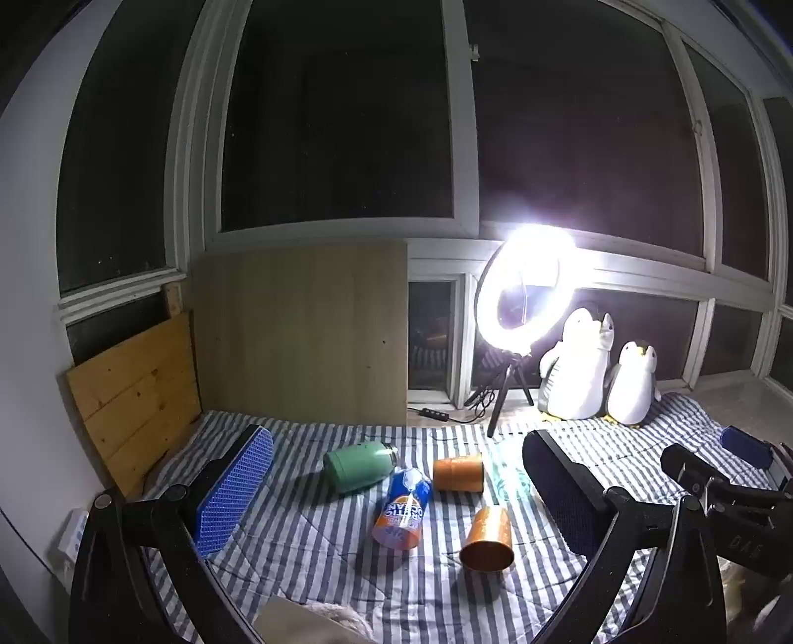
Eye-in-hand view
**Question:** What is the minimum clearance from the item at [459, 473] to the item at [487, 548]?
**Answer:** 0.07 metres

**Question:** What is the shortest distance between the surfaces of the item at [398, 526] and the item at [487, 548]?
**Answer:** 0.06 metres

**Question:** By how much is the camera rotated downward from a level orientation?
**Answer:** 16°

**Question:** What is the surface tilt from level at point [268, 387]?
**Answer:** 77°

